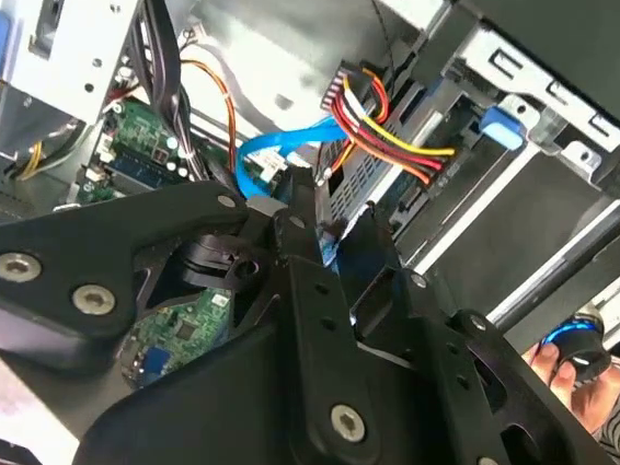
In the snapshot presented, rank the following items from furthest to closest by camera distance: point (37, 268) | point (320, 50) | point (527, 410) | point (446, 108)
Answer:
point (320, 50), point (446, 108), point (527, 410), point (37, 268)

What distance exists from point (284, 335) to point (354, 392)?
17 mm

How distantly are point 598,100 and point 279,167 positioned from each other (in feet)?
0.60

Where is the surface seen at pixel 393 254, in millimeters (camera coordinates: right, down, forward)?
(25, 7, 131)

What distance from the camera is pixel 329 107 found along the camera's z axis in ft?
0.63

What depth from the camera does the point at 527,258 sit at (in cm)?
21.4

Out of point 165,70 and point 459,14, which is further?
point 165,70

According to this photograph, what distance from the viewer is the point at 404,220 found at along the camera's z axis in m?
0.20

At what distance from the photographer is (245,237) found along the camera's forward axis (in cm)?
11.3

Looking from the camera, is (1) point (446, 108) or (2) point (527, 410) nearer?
(2) point (527, 410)

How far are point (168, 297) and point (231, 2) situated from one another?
9.76 inches

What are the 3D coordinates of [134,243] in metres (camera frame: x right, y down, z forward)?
(-0.033, 0.002, 0.080)

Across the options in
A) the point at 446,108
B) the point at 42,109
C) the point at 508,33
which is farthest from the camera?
the point at 42,109

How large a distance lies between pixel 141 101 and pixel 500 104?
24.5cm

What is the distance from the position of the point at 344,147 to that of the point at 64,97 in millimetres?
152

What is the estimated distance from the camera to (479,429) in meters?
0.07

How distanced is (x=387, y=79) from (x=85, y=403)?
249 millimetres

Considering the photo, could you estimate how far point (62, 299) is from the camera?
63mm

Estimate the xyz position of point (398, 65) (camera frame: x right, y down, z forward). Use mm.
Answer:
(53, -101, 261)

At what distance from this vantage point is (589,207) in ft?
0.62

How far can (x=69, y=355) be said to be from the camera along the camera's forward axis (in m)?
0.06

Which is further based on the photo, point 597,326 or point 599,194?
point 597,326

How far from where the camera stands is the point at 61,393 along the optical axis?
61 millimetres
